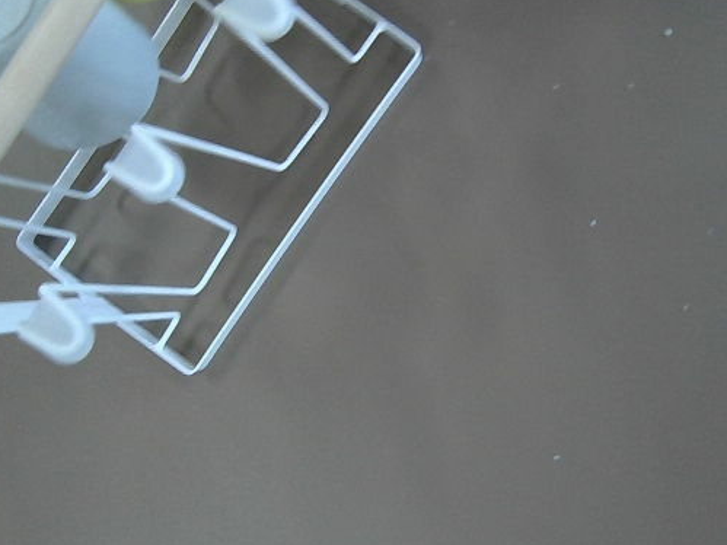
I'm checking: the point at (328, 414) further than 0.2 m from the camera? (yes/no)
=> Yes
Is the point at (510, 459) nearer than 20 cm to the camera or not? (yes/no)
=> No
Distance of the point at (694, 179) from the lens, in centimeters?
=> 35.8 cm
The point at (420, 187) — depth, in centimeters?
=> 37.9 cm
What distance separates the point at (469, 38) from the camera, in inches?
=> 14.8 in
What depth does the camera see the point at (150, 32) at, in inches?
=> 15.8 in
